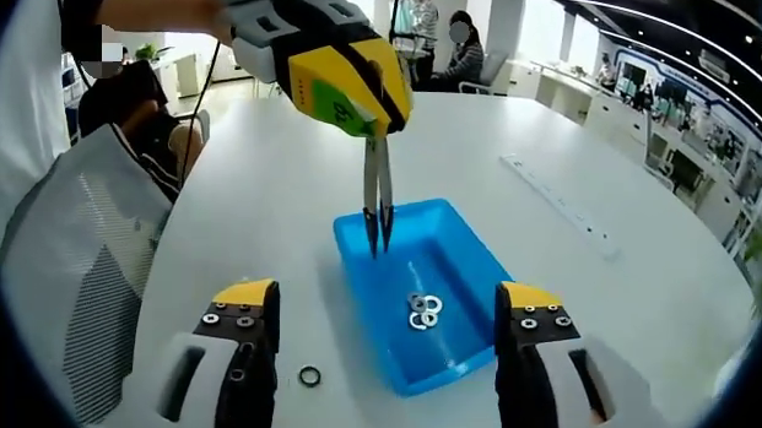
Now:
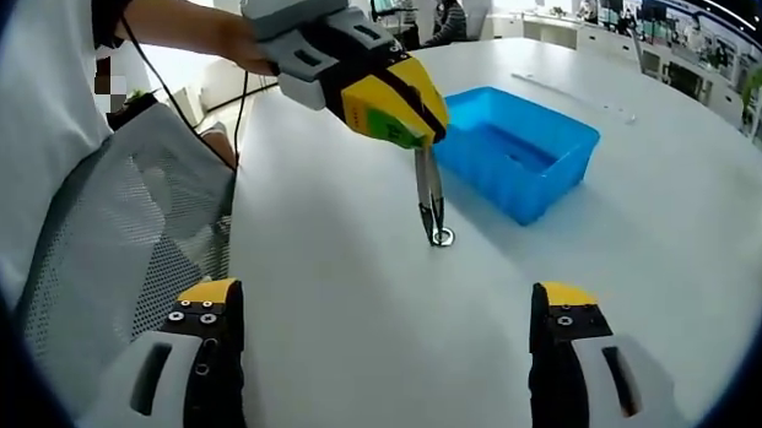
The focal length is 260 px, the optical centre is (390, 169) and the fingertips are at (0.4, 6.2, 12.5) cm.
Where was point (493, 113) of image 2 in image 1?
[438, 232]
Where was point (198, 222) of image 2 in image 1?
[127, 253]
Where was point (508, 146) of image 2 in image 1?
[443, 284]
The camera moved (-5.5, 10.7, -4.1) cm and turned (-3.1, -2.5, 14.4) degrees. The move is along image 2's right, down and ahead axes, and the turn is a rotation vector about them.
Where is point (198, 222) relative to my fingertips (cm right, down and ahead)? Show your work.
Match in image 1: (127, 253)
Lens distortion: too large to triangulate
Depth by eye ≈ 22.5 cm
Right of the camera ≈ -21.2 cm
Down from the camera ≈ 5.9 cm
Offset = (right, down, depth) - fingertips = (-21.2, 5.9, 22.5) - (0.4, 6.2, 12.5) = (-21.6, -0.3, 10.0) cm
Is that point where the fingertips would close? no
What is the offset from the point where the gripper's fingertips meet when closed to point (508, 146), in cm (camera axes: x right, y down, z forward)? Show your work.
Match in image 1: (443, 284)
Lens distortion: too large to triangulate
Depth by eye ≈ 27.9 cm
Right of the camera ≈ 13.8 cm
Down from the camera ≈ -2.6 cm
Offset = (right, down, depth) - fingertips = (13.8, -2.6, 27.9) - (0.4, 6.2, 12.5) = (13.4, -8.8, 15.4) cm
Is that point where the fingertips would close? no
